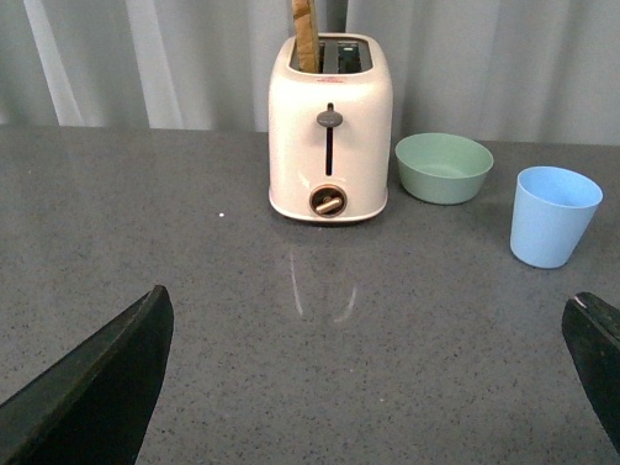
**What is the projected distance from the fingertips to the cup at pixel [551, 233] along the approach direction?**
12.5 inches.

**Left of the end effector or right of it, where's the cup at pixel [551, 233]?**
Right.

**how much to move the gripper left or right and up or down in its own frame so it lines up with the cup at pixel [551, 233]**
Right: 8.5 inches, then down: 7.6 inches.

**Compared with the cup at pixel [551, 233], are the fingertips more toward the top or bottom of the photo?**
Bottom.

